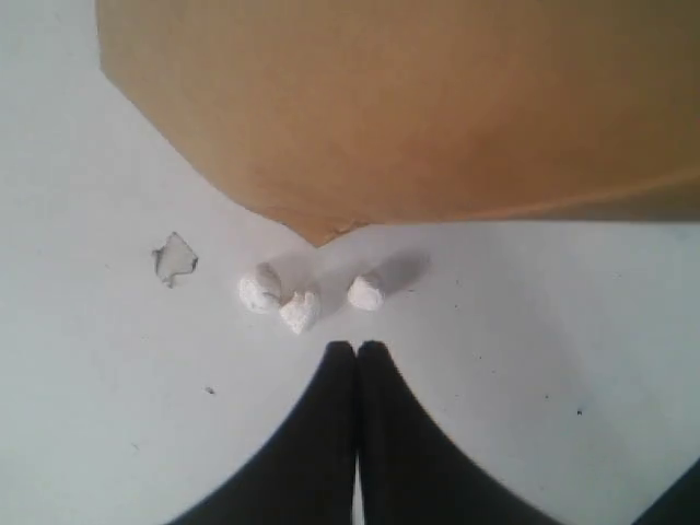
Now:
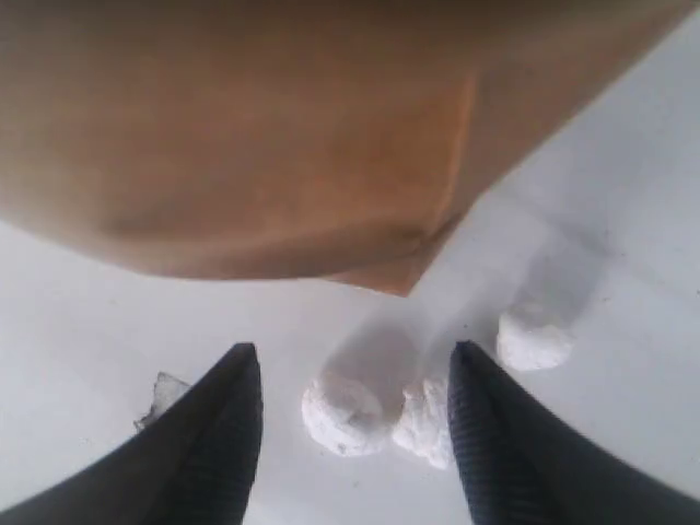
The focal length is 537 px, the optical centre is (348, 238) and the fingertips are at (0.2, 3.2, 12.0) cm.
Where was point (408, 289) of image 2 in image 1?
[319, 244]
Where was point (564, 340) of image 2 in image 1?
[380, 298]
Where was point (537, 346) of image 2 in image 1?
[366, 296]
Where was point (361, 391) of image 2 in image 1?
[275, 283]
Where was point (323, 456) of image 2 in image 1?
[239, 307]
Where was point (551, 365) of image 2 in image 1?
[369, 309]
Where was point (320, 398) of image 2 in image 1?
[254, 278]
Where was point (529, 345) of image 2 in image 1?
[363, 294]
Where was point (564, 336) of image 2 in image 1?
[381, 296]
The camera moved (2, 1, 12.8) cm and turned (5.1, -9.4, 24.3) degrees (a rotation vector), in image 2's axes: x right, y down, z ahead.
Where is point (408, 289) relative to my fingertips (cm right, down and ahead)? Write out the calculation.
In image 1: (319, 244)
Lens distortion: small, but the point shifts too little to triangulate reliably
Depth ≈ 14.7 cm
Right of the camera = (x - centre x) · depth / focal length = (408 - 348) · 14.7 / 537 = 1.6 cm
Down from the camera = (y - centre y) · depth / focal length = (289 - 238) · 14.7 / 537 = 1.4 cm
From the fingertips = (right, down, depth) - fingertips = (1.6, 1.4, 14.7) - (0.2, 3.2, 12.0) = (1.4, -1.8, 2.7) cm
Is that point where the fingertips would close? no
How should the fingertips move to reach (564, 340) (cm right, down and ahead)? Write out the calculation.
In image 1: (380, 298)
Lens distortion: small
Without the rotation = (380, 298) rotated by (-5.1, 9.4, -24.3) degrees = (502, 310)
Shift in x = 502 - 564 = -62 px
Pixels from centre = 502 - 348 = 154 px
Depth = (focal length · move right - pixels from centre · move ahead) / shift = (537 · 2 - 154 · 12.8) / (-62) = (1074 - 1971.2) / (-62) = -897.2 / (-62) = 14.5 cm
Right of the camera = (x - centre x) · depth / focal length = (564 - 348) · 14.5 / 537 = 5.8 cm
Down from the camera = (y - centre y) · depth / focal length = (340 - 238) · 14.5 / 537 = 2.8 cm
From the fingertips = (right, down, depth) - fingertips = (5.8, 2.8, 14.5) - (0.2, 3.2, 12.0) = (5.6, -0.4, 2.5) cm
Is that point where the fingertips would close? no
